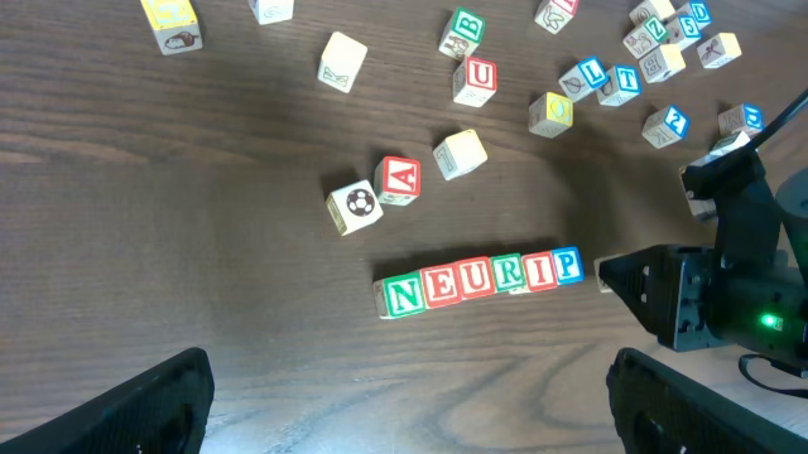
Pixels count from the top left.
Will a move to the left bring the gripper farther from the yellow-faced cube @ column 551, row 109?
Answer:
yes
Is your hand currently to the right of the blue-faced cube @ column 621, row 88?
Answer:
no
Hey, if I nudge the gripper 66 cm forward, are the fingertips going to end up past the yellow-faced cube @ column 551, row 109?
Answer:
yes
